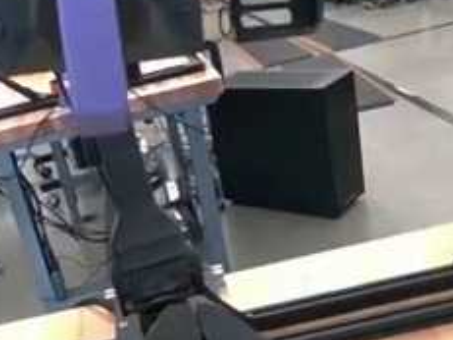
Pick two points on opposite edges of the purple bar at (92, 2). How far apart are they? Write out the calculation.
True size ≈ 1.6 cm
Endpoints: (57, 8), (113, 0)
Apparent size = √((113 - 57)² + (8 - 0)²) = 57 px
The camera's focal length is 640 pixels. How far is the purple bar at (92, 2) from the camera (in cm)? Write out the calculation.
Depth = focal length · true size / apparent size = 640 · 1.6 / 57 = 18.0 cm
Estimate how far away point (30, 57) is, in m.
0.265
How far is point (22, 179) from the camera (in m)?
1.914
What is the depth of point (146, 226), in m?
0.636
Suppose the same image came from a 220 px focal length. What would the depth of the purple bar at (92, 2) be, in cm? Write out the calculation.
Depth = focal length · true size / apparent size = 220 · 1.6 / 57 = 6.2 cm
